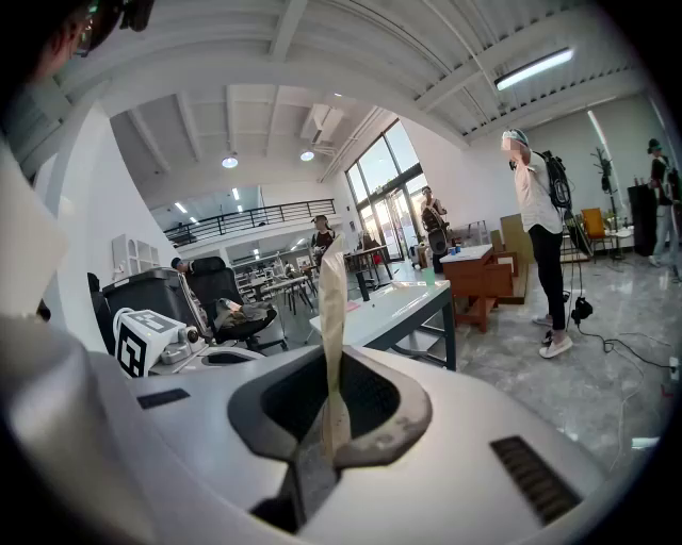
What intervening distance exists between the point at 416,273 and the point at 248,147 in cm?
736.9

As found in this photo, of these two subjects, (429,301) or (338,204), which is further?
(338,204)

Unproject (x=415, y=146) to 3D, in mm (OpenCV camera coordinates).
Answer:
(1973, -3211, 3405)

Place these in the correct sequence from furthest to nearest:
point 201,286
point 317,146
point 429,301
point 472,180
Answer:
point 317,146
point 472,180
point 201,286
point 429,301

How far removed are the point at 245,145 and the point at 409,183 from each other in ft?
20.361

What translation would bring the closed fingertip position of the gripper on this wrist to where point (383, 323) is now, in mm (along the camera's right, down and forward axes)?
(167, 150, 463)

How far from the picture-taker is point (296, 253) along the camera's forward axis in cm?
699.6

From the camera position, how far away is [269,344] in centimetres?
146.8

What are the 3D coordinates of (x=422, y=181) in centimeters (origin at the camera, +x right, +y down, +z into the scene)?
(234.1, -246.8, 395.1)

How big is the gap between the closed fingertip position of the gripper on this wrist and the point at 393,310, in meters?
0.658

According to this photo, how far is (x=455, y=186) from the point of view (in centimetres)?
299.3

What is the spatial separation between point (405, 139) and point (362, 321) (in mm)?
5435

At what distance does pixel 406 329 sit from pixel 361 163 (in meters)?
6.735

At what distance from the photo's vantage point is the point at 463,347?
1.165m

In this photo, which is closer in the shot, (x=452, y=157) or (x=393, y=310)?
(x=393, y=310)

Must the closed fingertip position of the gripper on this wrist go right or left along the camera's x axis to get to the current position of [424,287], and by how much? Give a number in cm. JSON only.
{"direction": "right", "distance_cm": 48.1}

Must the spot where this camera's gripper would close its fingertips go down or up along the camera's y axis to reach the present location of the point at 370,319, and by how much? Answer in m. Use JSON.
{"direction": "down", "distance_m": 0.173}

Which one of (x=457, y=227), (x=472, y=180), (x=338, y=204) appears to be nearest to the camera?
(x=472, y=180)

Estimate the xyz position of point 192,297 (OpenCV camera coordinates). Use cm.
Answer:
(-131.5, 26.1, 112.7)

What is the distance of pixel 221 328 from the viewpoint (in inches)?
45.18

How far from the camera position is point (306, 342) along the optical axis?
1661 millimetres

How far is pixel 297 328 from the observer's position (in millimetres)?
2115

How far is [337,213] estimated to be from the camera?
7.564m

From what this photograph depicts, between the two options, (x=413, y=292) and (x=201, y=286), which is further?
(x=201, y=286)

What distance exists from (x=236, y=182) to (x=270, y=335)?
6670 millimetres

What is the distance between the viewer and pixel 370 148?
5.054 m

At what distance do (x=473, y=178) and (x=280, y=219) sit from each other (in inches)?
261.59
